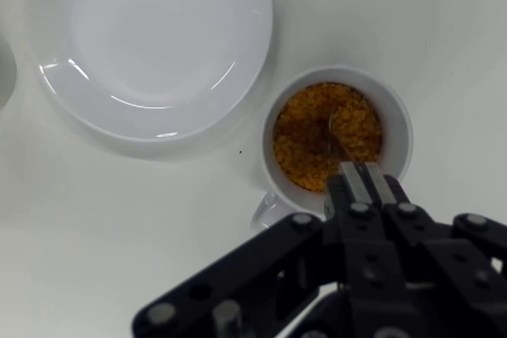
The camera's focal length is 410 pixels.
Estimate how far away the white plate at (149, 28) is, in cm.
31.9
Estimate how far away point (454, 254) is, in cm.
9.7
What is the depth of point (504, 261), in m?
0.110
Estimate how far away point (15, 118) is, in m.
0.330
